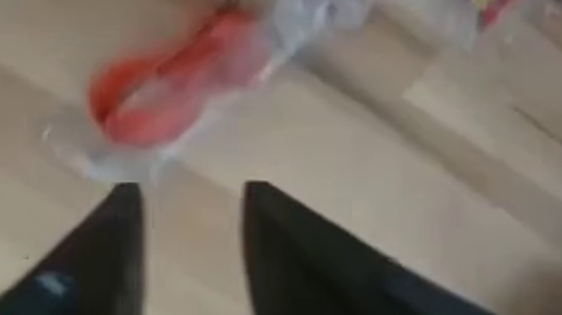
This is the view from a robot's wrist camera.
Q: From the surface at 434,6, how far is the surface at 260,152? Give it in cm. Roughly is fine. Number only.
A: 5
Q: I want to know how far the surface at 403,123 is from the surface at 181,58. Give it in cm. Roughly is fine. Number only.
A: 6
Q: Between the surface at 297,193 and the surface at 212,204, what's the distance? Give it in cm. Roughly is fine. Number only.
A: 2
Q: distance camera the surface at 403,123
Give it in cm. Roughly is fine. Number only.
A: 17
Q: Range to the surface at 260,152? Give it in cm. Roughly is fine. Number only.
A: 17
